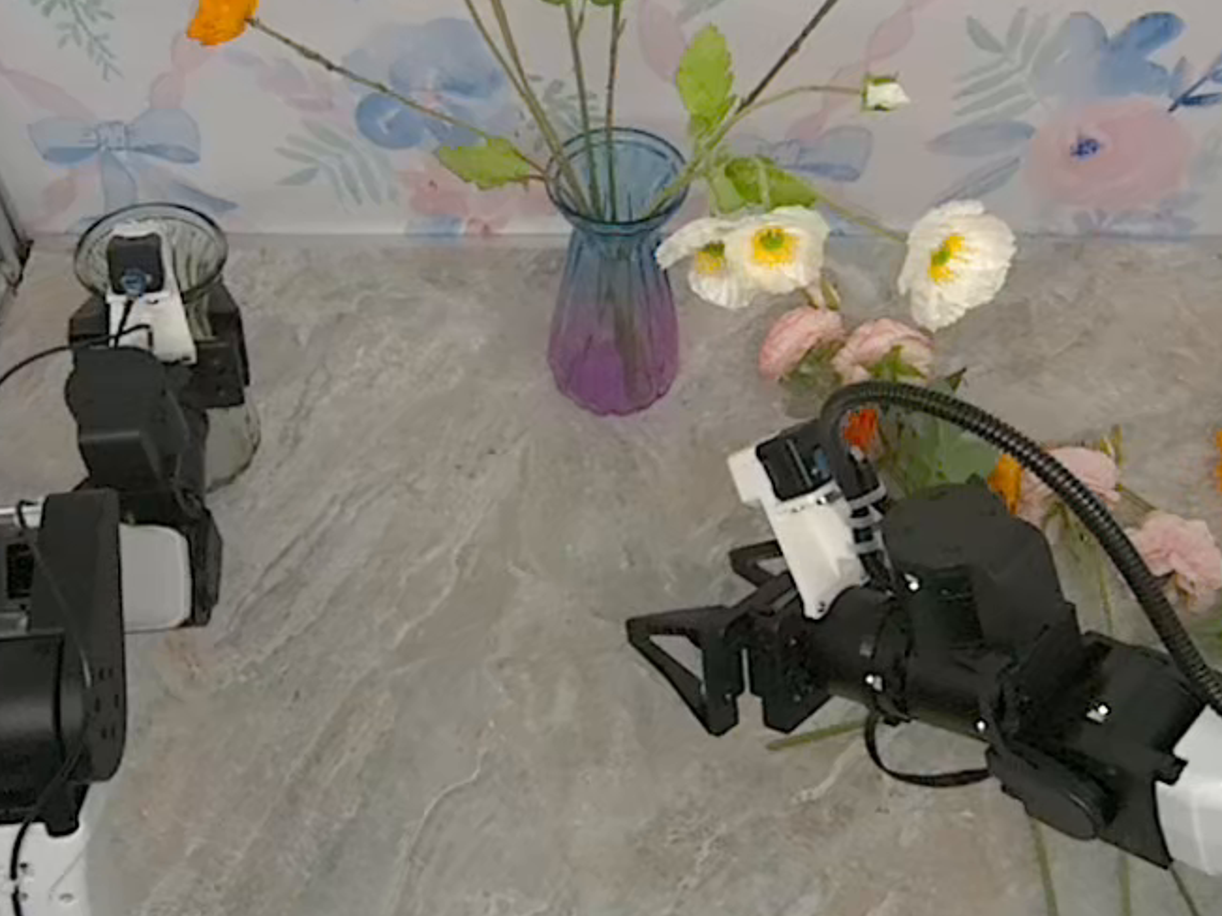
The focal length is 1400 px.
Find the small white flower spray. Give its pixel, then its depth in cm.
(768, 229), 68.6 cm
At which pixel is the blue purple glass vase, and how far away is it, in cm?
(616, 333), 108.8 cm
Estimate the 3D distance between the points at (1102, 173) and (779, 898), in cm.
69.8
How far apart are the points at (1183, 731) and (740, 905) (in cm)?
38.1
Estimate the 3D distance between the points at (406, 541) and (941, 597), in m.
0.526
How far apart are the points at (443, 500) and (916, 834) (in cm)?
41.5
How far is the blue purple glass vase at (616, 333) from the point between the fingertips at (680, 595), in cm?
34.3
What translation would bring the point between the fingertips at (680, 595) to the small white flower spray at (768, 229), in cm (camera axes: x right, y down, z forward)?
3.7, -19.4, -10.0
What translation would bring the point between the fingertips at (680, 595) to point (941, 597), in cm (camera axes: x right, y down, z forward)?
10.3, -2.5, -17.7
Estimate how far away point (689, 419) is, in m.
1.116
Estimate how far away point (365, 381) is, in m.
1.138
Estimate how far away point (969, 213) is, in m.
0.639
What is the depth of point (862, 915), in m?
0.876
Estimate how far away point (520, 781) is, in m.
0.927
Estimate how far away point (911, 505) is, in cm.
64.0
